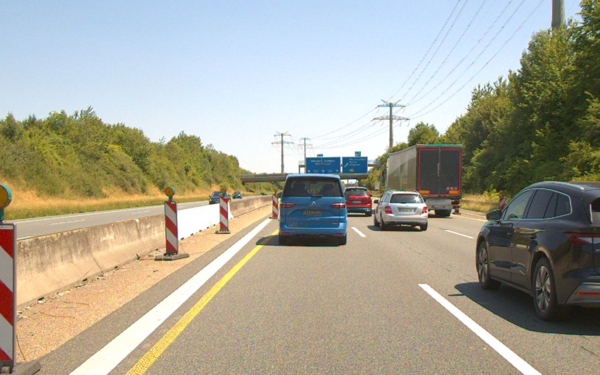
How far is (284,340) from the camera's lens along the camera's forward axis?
24.1 feet

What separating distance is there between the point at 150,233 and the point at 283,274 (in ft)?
19.8

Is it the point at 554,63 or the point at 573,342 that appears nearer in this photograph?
the point at 573,342

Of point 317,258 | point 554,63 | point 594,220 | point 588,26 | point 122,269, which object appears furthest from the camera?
point 554,63

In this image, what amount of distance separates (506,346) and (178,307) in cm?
423

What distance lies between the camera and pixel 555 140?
53471 millimetres

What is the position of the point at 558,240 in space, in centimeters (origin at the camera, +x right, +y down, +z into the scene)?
(293, 57, 827)

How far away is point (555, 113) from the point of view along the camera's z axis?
5552cm

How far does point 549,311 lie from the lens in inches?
337

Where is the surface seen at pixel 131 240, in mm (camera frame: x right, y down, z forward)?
(-3611, 1073, 15921)

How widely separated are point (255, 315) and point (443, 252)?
9.72m

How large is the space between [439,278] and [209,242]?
9.29 meters

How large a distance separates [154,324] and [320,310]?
215cm

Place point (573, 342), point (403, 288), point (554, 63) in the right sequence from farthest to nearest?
point (554, 63) → point (403, 288) → point (573, 342)

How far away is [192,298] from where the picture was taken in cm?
1015

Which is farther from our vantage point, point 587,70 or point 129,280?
point 587,70

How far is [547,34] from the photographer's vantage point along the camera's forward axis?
235 ft

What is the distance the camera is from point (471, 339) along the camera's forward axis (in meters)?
7.50

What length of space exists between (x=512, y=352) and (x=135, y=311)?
466 cm

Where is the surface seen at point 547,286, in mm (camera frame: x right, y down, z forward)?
(2990, 1143, 8817)

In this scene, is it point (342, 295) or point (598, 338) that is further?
point (342, 295)

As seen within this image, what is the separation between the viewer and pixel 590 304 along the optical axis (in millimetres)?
7756

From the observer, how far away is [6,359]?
19.0 feet
